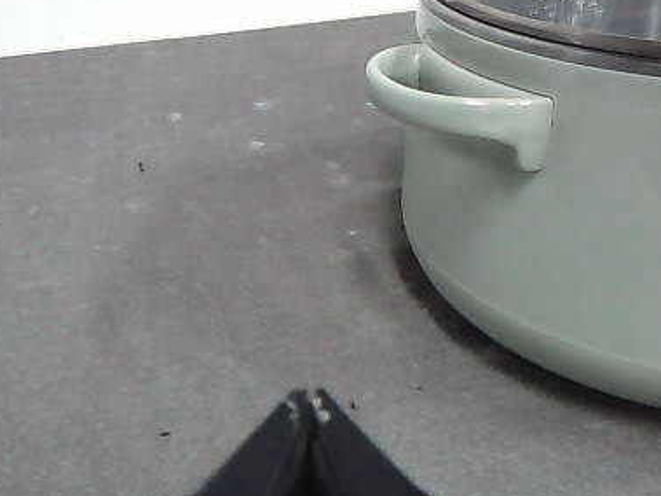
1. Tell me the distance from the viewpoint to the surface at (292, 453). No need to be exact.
11 centimetres
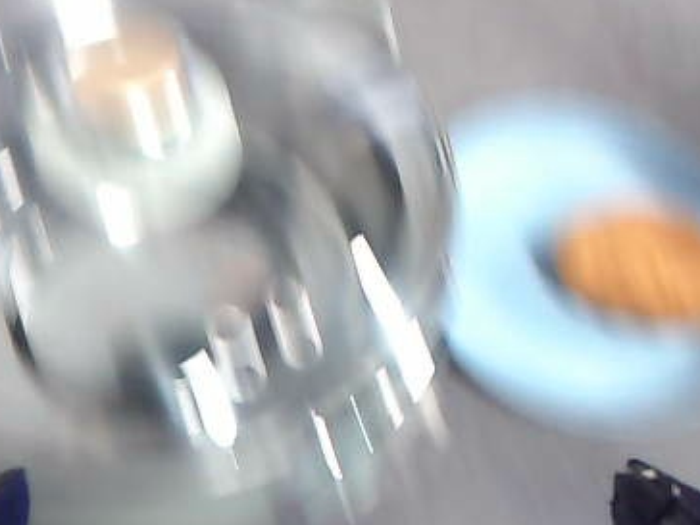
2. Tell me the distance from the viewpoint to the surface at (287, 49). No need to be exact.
39 centimetres
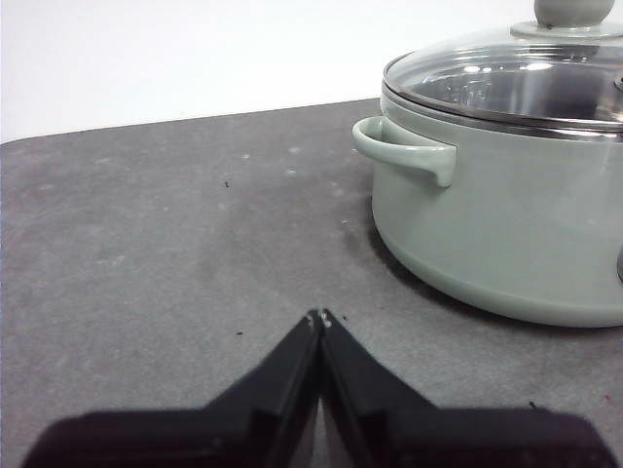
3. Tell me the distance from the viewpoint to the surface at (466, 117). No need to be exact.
24 centimetres
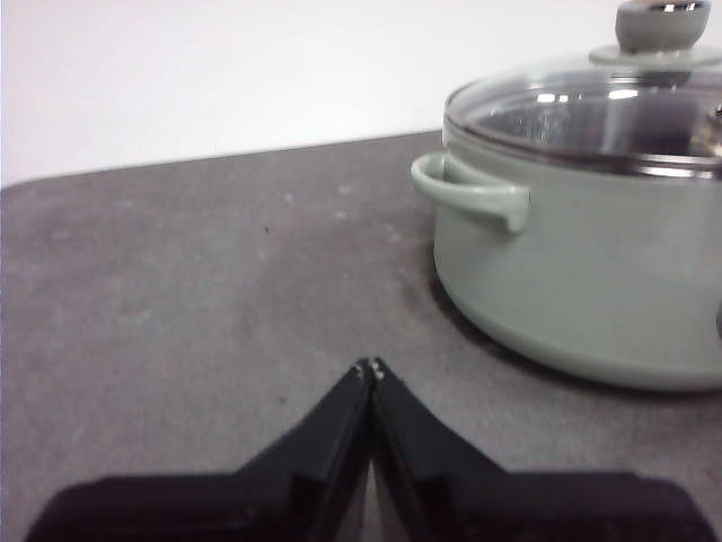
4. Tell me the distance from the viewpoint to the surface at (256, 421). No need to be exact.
29 centimetres
